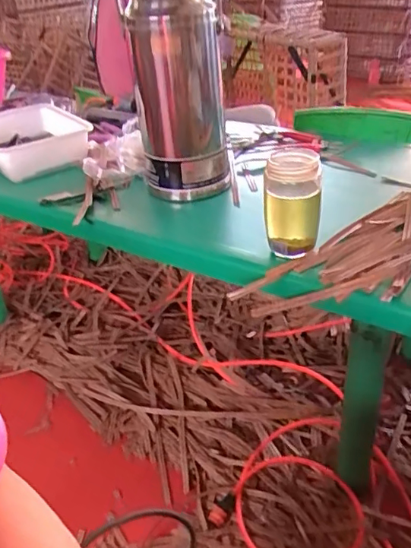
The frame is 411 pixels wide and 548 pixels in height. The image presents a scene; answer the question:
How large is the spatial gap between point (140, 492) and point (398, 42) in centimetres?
245.1

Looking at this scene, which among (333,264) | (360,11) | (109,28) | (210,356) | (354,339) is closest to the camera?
(333,264)

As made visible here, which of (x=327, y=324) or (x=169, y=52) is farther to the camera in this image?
(x=327, y=324)

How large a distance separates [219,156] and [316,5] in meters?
2.121

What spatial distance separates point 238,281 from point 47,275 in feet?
3.159

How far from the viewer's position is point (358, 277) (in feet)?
2.244

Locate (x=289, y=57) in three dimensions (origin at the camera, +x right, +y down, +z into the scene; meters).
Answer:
(0.230, -0.596, 1.457)

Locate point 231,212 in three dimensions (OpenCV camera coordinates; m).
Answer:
(0.044, -0.103, 0.892)

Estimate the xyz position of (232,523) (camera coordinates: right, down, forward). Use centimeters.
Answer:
(4.6, 42.8, 91.0)

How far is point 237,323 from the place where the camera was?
4.393 ft

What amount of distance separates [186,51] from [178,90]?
3.29 inches

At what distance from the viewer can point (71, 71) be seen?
1.960m

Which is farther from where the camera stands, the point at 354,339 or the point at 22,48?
the point at 22,48

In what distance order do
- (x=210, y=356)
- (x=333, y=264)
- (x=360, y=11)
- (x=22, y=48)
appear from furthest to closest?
(x=360, y=11), (x=22, y=48), (x=210, y=356), (x=333, y=264)

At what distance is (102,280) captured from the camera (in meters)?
1.554

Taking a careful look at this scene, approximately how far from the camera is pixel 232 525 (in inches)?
35.72

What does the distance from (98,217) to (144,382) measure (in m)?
0.460

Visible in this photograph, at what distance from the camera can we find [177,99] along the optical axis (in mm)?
915

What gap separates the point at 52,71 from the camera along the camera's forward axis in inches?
78.56

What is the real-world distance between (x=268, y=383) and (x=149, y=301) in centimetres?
44.1

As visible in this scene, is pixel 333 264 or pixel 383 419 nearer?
pixel 333 264

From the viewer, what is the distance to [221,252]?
783 millimetres

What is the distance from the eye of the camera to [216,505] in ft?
3.077
